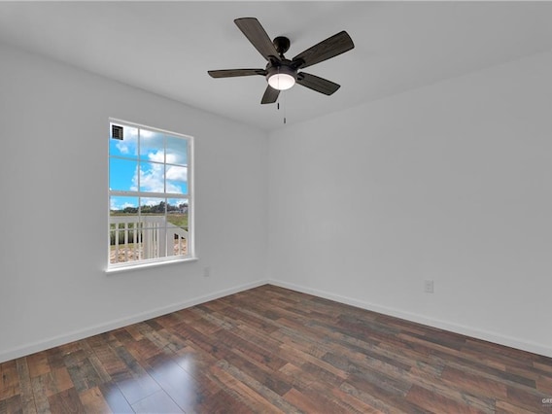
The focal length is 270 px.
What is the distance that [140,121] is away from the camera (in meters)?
3.13

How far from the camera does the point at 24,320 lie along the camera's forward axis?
93.9 inches

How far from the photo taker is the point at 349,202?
3.52m

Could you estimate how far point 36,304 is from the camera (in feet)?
8.03

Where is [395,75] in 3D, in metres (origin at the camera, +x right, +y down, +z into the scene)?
(1.22, -1.35, 2.66)

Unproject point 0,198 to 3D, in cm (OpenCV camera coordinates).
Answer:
(-227, -7, 229)

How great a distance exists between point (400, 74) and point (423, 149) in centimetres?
83

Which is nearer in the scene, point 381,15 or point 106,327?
point 381,15

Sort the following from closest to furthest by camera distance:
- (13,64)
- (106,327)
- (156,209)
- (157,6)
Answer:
(157,6) → (13,64) → (106,327) → (156,209)

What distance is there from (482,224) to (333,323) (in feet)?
5.96

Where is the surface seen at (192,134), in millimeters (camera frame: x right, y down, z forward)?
(-1107, -973, 3610)

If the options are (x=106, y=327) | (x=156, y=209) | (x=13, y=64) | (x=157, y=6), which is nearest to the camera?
(x=157, y=6)

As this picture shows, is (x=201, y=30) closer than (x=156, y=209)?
Yes

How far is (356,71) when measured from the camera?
2.61 m

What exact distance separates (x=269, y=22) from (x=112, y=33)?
1.26 metres

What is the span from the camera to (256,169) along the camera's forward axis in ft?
14.5

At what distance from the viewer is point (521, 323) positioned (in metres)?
2.30

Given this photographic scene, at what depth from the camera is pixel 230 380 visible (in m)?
1.99

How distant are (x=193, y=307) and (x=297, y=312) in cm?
134

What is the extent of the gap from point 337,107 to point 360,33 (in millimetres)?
1440

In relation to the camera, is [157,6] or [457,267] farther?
[457,267]

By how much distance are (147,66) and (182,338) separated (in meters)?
2.67

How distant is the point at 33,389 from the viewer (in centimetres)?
194
